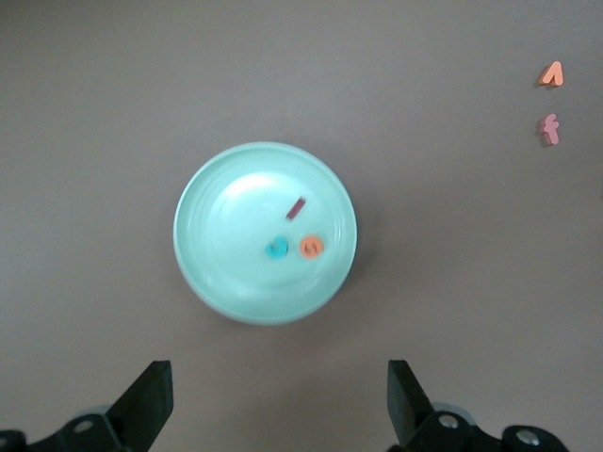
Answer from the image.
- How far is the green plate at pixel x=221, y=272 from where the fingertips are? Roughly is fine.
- 0.27 metres
